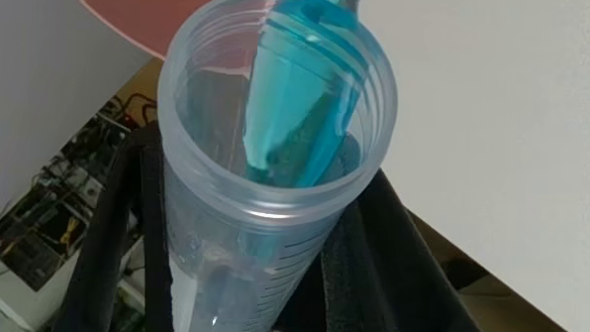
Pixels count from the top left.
- Can you tell how far the spot at (x=24, y=290) is from the camera?
- 2.644 m
- Estimate how far from the lens the spot at (x=527, y=130) is.
- 0.295 m
- Is the spot at (x=18, y=238) further back in the scene than the spot at (x=487, y=141)?
- yep
- How far does the spot at (x=553, y=260) lie from the point of view of this shot?
- 0.352 m
- Depth of the spot at (x=80, y=183) from the viewer?
- 2.866 m
- Work out how far the spot at (x=417, y=80) is from the camera's viewpoint.
- 0.310 m
